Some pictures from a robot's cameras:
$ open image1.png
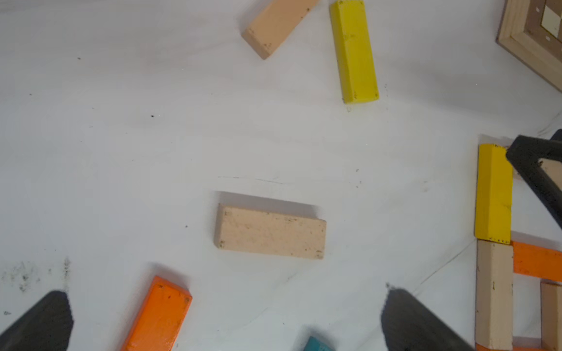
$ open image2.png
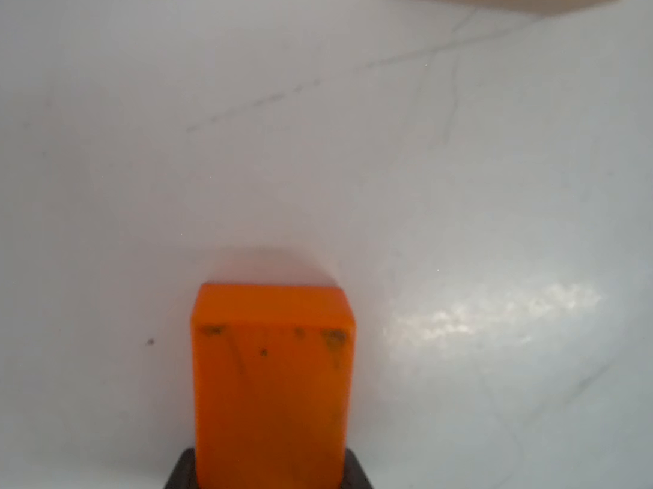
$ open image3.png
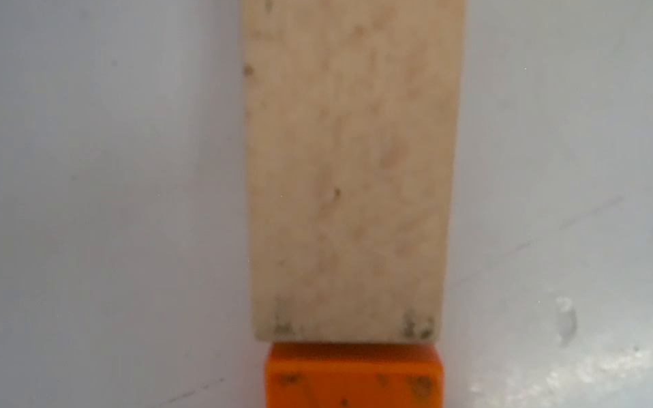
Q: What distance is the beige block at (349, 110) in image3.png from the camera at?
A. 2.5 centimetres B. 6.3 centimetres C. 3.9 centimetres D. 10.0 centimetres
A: B
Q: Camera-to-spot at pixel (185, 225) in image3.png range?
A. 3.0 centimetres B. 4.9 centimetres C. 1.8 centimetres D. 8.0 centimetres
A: D
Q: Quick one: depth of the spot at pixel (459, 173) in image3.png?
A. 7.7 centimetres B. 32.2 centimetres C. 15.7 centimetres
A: A
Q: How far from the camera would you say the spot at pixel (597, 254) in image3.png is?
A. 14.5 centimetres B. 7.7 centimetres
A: B
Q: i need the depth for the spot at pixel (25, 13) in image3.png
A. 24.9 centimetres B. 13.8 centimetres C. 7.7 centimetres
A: C
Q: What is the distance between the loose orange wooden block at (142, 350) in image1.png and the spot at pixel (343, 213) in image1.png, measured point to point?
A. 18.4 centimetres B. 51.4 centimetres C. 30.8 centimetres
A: A
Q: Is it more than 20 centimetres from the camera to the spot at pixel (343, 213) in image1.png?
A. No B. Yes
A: B
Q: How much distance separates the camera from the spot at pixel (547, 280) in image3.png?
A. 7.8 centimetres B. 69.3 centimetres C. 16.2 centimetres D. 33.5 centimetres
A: A
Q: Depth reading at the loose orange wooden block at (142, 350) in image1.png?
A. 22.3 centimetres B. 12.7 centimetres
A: A
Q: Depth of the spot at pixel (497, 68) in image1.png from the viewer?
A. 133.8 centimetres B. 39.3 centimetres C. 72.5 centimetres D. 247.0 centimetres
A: B
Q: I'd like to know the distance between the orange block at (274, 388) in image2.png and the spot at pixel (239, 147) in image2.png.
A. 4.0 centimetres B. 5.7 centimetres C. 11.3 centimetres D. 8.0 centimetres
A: A
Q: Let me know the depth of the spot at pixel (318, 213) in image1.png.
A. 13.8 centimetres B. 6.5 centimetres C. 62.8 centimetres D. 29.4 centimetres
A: D
